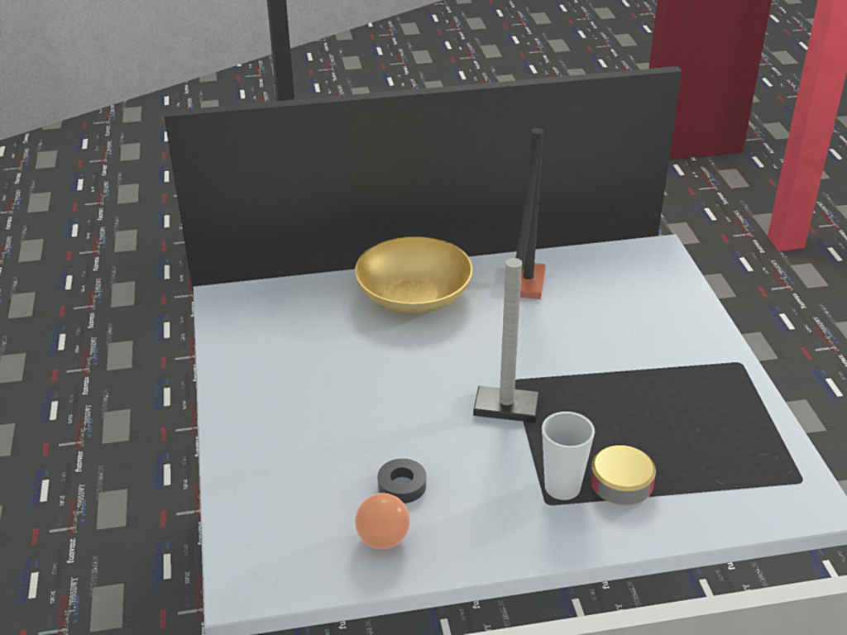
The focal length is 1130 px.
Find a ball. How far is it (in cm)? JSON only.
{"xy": [382, 521], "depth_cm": 140.4}
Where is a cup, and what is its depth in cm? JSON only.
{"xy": [566, 459], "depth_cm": 145.5}
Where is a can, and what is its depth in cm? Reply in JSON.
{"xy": [623, 475], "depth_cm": 150.0}
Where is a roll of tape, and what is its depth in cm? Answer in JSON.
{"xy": [406, 471], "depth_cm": 154.1}
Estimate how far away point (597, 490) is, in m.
1.510
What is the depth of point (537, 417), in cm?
164.0
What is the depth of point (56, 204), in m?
3.262
